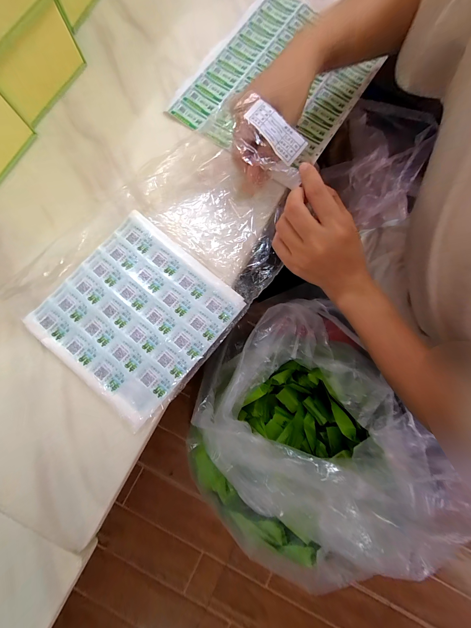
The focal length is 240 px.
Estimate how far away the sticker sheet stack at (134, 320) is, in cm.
26.8
